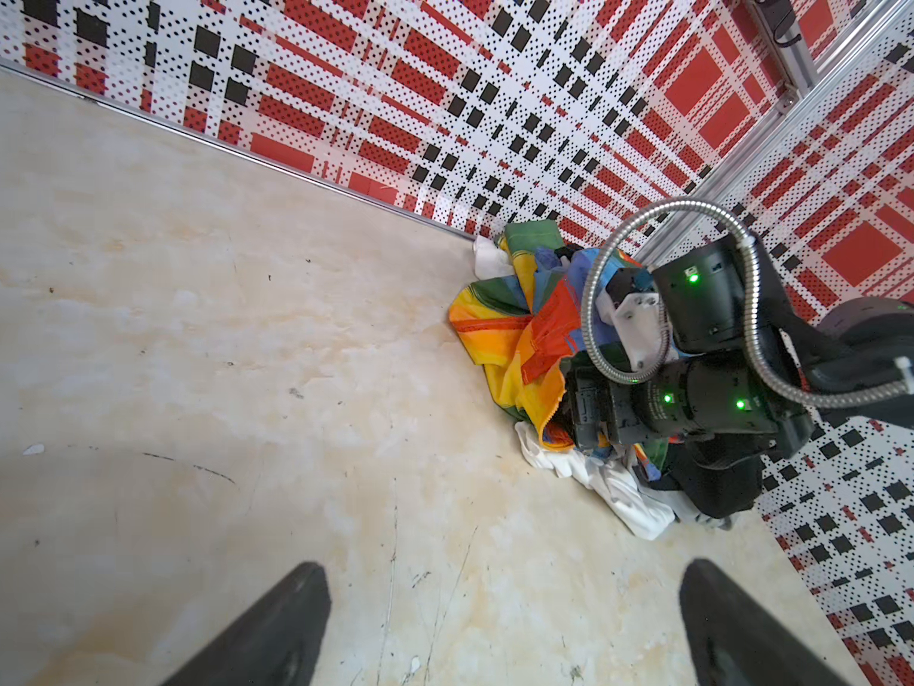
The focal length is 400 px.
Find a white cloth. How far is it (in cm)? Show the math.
Location: (610, 479)
Endpoints: (517, 423), (668, 524)
Size in pixels = √((668 − 517)² + (524 − 423)²) = 182 px
Physical size ≈ 19.6 cm
Distance from the camera = focal length × physical size / size in pixels = 400 × 19.6 / 182 = 43.1 cm
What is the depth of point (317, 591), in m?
0.091
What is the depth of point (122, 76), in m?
0.387
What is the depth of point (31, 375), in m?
0.214
